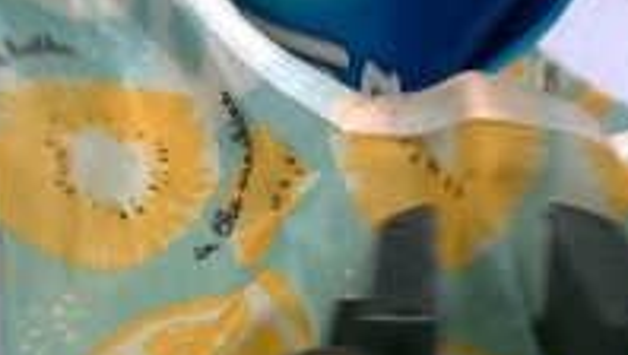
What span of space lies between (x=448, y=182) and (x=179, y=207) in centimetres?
7.2

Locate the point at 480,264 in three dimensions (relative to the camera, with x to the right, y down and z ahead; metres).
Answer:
(0.026, 0.014, 0.105)

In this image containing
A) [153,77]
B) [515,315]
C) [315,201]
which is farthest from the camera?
[153,77]

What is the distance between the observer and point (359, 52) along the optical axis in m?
0.157

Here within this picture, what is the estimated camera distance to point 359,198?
127 mm

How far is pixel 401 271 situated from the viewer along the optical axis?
0.087m

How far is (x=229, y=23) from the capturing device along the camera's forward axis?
5.76 inches

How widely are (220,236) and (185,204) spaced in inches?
0.53

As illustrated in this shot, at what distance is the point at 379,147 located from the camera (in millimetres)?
125

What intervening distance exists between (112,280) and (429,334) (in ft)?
0.366

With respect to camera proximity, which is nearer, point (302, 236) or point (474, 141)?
point (474, 141)

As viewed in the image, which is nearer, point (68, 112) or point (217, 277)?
point (217, 277)

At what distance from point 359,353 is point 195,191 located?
0.095 m

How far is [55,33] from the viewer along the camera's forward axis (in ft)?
0.584

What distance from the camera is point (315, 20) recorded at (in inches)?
6.35

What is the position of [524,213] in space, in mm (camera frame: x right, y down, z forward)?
(33, 6, 105)

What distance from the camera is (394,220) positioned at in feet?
0.352

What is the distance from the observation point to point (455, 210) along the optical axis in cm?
11.0

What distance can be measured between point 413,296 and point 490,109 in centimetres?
4.3

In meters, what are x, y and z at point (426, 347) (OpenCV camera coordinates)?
(0.013, 0.019, 0.075)

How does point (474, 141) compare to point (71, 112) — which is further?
point (71, 112)

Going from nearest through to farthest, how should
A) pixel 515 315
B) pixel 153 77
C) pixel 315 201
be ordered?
pixel 515 315 < pixel 315 201 < pixel 153 77

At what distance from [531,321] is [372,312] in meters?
0.038
